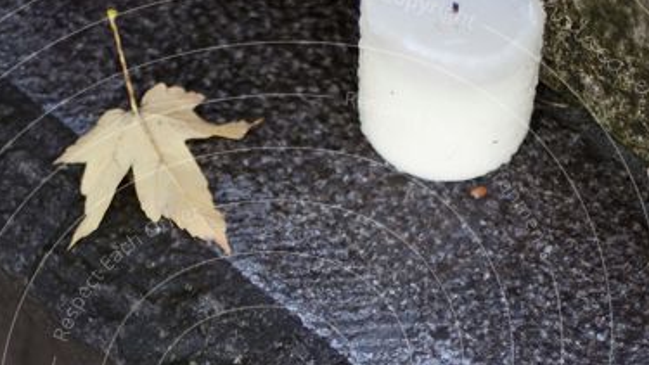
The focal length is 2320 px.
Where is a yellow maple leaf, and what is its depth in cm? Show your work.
Position in the image: (151, 158)
Opposite edges: (108, 12), (227, 251)
Span in the image = sqrt((227 - 108)**2 + (251 - 12)**2) = 267 px
Physical span ~ 10.0 cm
Depth = focal length * physical span / span in the image = 2320 * 10.0 / 267 = 86.9 cm
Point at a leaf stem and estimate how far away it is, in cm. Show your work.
Position in the image: (122, 59)
Opposite edges: (109, 6), (137, 116)
Span in the image = sqrt((137 - 109)**2 + (116 - 6)**2) = 114 px
Physical span ~ 4.3 cm
Depth = focal length * physical span / span in the image = 2320 * 4.3 / 114 = 87.5 cm
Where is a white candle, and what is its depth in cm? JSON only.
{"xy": [447, 51], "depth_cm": 81.3}
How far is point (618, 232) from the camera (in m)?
0.865
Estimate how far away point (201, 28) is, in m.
0.914
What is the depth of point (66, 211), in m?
0.874
